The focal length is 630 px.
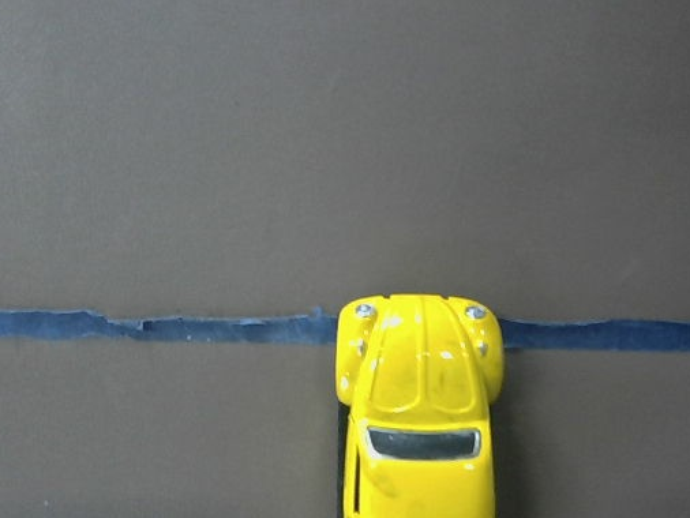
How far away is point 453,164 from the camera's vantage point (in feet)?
0.653

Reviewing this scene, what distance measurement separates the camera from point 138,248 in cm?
19.9

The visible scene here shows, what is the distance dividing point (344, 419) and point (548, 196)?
0.309ft

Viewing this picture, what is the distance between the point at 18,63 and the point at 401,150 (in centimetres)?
12.3

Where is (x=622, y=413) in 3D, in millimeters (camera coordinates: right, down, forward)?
(87, 48, 196)

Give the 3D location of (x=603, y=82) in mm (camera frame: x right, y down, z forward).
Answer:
(80, -55, 199)

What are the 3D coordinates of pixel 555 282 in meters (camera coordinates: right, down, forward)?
(0.066, 0.007, 0.197)

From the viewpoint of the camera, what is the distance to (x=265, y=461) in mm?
197

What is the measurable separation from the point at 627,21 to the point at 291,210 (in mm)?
120

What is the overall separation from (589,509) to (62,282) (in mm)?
180

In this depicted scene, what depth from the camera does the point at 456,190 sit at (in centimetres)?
19.9

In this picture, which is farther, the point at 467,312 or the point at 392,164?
the point at 392,164

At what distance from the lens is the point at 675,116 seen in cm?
19.8

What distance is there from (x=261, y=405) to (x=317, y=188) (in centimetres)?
7.0

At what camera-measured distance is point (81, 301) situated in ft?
0.653

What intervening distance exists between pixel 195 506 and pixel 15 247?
0.099 m

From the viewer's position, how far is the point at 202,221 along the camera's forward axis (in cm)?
19.9

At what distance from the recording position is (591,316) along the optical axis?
19.7 centimetres

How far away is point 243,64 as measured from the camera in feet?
0.659

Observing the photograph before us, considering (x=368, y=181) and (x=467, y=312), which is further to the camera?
(x=368, y=181)
